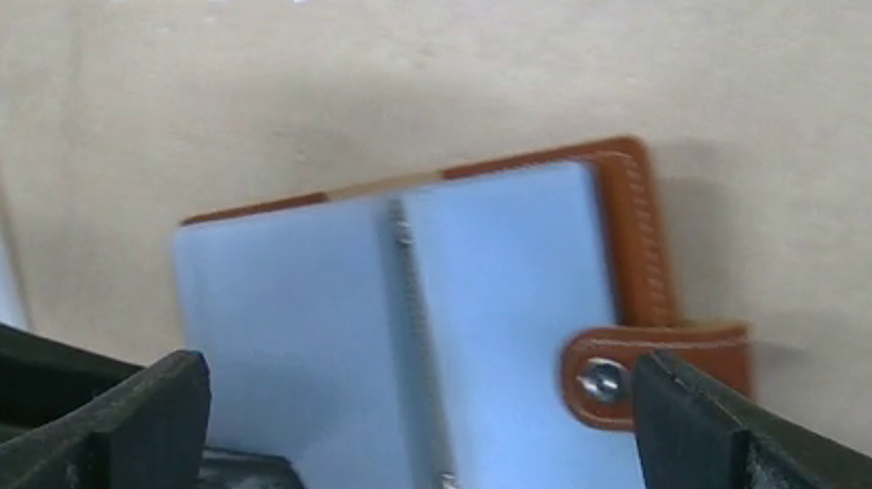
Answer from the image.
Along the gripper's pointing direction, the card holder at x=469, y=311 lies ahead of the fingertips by four centimetres.
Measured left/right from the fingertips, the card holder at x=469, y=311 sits one centimetre to the right.
